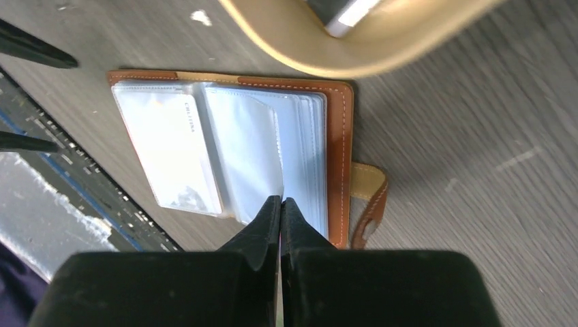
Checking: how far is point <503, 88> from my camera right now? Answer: 10.6 cm
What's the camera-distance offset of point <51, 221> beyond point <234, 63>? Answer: 25.6 cm
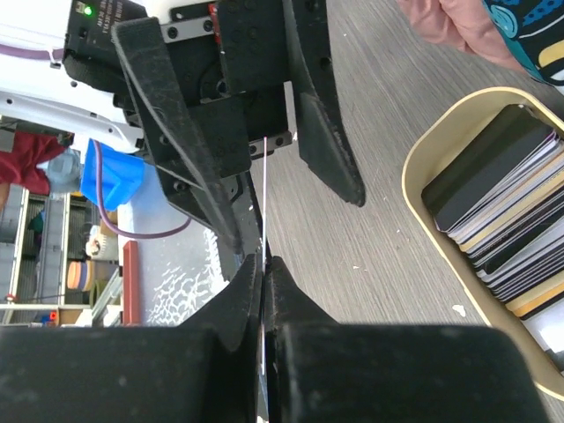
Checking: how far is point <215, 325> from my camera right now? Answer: 7.7 cm
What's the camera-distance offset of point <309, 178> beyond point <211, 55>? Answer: 23.5 cm
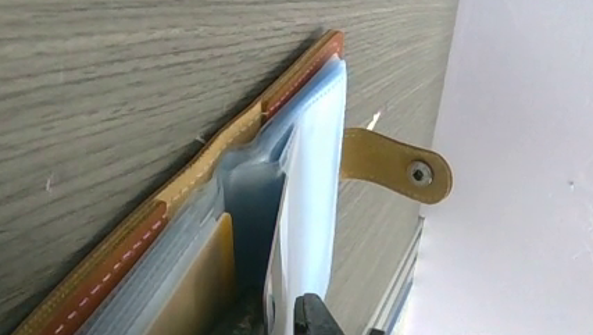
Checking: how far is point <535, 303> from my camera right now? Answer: 60.3 cm
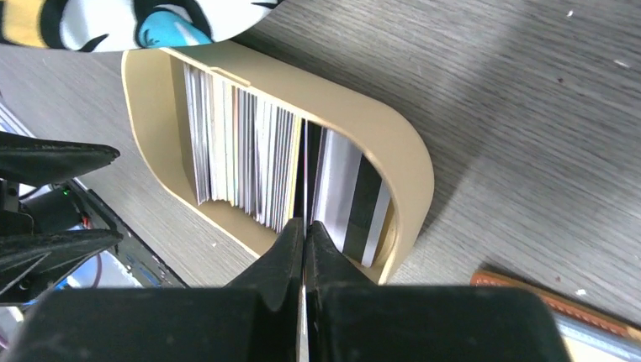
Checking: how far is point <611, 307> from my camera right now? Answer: 14.5 cm
